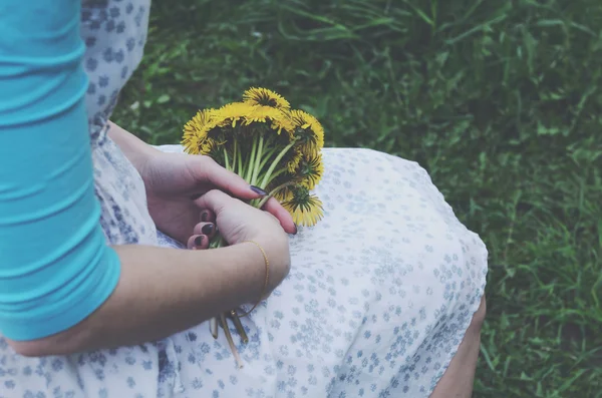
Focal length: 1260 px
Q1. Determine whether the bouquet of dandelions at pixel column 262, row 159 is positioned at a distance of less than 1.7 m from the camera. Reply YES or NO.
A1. YES

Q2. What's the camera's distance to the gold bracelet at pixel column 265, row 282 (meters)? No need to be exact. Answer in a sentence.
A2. Along the camera's viewing axis, the gold bracelet at pixel column 265, row 282 is 0.97 m out.

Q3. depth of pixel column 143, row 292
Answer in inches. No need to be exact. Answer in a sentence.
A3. Pixel column 143, row 292 lies at roughly 35 in from the camera.

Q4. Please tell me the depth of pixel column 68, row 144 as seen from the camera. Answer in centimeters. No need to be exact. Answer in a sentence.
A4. The camera sees pixel column 68, row 144 at a depth of 82 cm.

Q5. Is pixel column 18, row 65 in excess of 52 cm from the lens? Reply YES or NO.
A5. YES

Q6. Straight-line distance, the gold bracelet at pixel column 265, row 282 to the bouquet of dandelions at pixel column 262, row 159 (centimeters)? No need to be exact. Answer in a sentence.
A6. The actual distance between the gold bracelet at pixel column 265, row 282 and the bouquet of dandelions at pixel column 262, row 159 is close to 20 cm.

